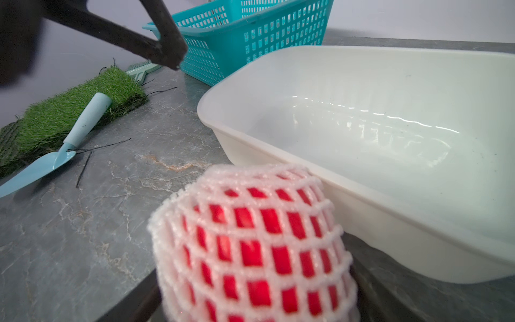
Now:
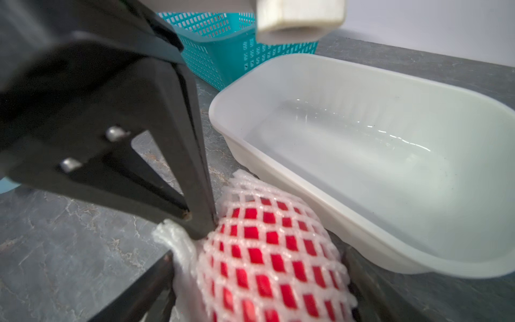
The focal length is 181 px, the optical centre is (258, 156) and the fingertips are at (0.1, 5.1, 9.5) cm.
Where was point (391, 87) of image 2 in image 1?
[400, 64]
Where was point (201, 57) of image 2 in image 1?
[202, 54]
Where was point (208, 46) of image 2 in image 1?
[208, 39]
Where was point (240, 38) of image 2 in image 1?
[240, 26]
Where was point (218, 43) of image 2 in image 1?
[218, 32]
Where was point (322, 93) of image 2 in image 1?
[323, 86]
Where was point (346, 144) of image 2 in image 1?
[356, 136]
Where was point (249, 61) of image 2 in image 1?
[251, 54]
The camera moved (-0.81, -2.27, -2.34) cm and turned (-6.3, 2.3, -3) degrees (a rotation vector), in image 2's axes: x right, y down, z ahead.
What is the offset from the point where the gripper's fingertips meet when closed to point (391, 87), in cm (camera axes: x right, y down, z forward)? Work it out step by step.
In image 1: (400, 64)
Lens distortion: small
Corrected for the turn = (400, 64) rotated by (6.3, -2.3, 3) degrees = (402, 49)
Parallax in y = 49 - 87 = -38 px
Pixels from centre = 49 - 156 = -107 px
Depth = (focal length * move down - pixels from centre * move ahead) / parallax = (181 * (-2.27) - (-107) * (-2.34)) / (-38) = (-410.87 - 250.38) / (-38) = -661.25 / (-38) = 17.4 cm
Right of the camera ~ 12.8 cm
Down from the camera ~ -6.2 cm
Offset = (right, down, depth) - fingertips = (12.8, -6.2, 17.4) - (0.1, 5.1, 9.5) = (12.7, -11.3, 7.9) cm
If I closed now, would that point be between the fingertips? no
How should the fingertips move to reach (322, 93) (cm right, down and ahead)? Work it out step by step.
In image 1: (323, 86)
Lens distortion: small
Corrected for the turn = (323, 86) rotated by (6.3, -2.3, 3) degrees = (322, 67)
Parallax in y = 67 - 93 = -26 px
Pixels from centre = 67 - 156 = -89 px
Depth = (focal length * move down - pixels from centre * move ahead) / parallax = (181 * (-2.27) - (-89) * (-2.34)) / (-26) = (-410.87 - 208.26) / (-26) = -619.13 / (-26) = 23.8 cm
Right of the camera ~ 8.3 cm
Down from the camera ~ -7.7 cm
Offset = (right, down, depth) - fingertips = (8.3, -7.7, 23.8) - (0.1, 5.1, 9.5) = (8.2, -12.8, 14.3) cm
If I closed now, would that point be between the fingertips? no
